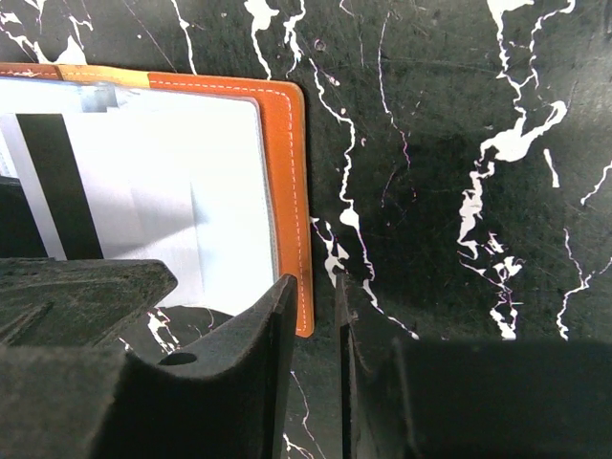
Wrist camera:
For my depth test, please say which of pixel 191,295 and pixel 159,143 is the farther object. Pixel 191,295 is more distant.
Give me the range from the camera to pixel 50,229. In cm, please. 15.9 cm from the camera.
For this image, is pixel 61,32 less than 39 cm away from the camera? Answer yes or no. Yes
Give the depth of pixel 32,322 relative to the camera. In cm, please. Close to 11.5 cm.
I'm wondering how far pixel 61,32 is from pixel 32,322. In cm, please. Straight line: 11.0 cm.
How far away does pixel 240,338 sit from the point where this was shot in cm? Approximately 8.7 cm.
i need the depth for pixel 249,385
In cm, please. It's about 7.6 cm away.
Pixel 159,143 and pixel 249,385: distance in cm? Around 10.3 cm.
